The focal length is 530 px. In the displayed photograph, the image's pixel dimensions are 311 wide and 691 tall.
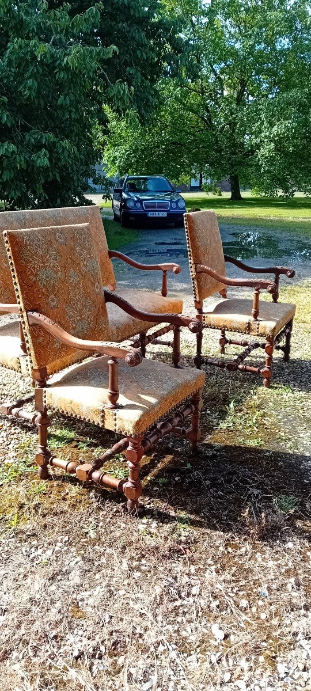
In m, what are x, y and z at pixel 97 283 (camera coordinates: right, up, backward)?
(-0.32, 0.34, -2.92)

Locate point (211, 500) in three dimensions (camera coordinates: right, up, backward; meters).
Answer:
(0.29, -0.80, -2.70)

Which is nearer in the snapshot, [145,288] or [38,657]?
[38,657]

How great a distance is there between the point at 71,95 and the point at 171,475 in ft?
24.6

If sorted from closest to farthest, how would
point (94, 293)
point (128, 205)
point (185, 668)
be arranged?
point (185, 668) → point (94, 293) → point (128, 205)

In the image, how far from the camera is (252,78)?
23.2 metres

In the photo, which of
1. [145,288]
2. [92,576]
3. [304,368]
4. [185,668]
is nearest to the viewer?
[185,668]

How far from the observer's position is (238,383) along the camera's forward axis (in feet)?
13.9

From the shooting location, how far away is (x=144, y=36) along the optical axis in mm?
10070

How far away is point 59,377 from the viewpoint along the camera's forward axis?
2.73 metres

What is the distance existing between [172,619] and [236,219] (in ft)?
54.9

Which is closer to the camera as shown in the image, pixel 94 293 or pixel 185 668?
pixel 185 668

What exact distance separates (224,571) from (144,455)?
1.04m

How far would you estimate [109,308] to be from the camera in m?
3.98

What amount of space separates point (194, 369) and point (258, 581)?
1.15m

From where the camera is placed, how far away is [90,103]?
10.2 meters

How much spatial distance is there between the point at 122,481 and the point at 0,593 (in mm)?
712

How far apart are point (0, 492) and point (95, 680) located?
124 cm

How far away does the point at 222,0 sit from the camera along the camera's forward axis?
22984mm

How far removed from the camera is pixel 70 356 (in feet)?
9.46

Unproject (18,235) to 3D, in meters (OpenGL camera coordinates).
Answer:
(-0.64, 0.51, -2.46)

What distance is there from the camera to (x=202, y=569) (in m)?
2.25

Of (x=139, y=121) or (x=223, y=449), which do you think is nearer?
(x=223, y=449)
